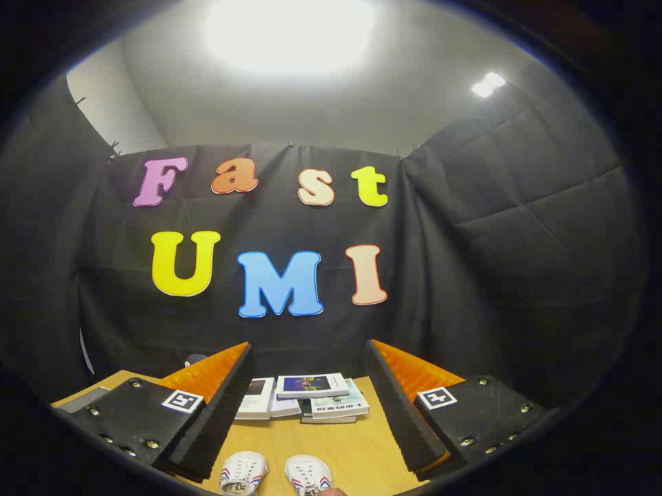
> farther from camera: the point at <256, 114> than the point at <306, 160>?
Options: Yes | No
Yes
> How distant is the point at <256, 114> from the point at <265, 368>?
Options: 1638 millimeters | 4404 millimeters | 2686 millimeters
2686 millimeters
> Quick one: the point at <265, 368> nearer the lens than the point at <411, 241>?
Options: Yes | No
Yes
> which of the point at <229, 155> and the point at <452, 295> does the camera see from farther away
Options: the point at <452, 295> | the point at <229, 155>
the point at <229, 155>
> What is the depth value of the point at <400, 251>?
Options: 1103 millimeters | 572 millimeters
1103 millimeters
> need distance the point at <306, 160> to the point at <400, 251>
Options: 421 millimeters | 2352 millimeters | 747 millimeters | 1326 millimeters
747 millimeters
